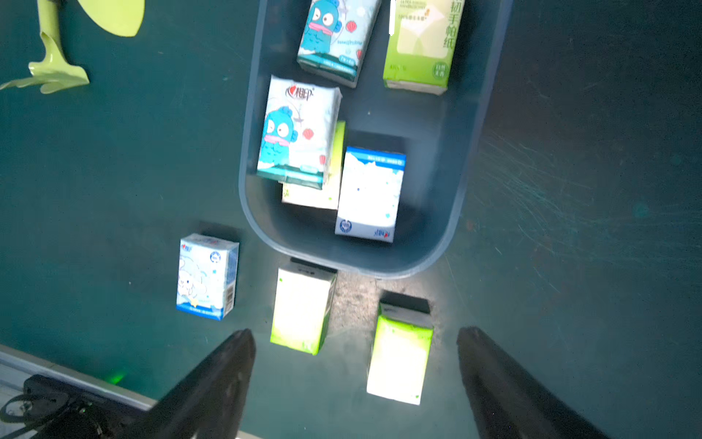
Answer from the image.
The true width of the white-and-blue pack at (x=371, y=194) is 53 millimetres.
